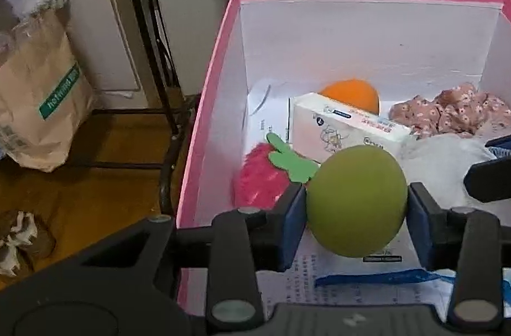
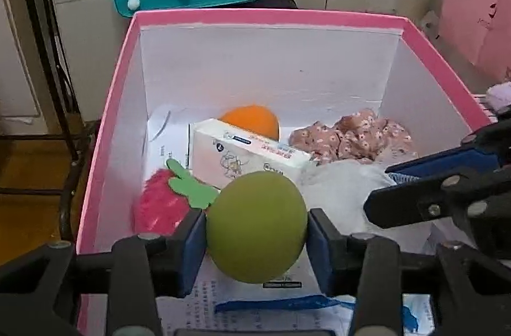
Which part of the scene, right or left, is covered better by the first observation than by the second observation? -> left
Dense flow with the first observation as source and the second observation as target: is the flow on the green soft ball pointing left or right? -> left
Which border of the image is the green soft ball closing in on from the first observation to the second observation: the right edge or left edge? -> left edge
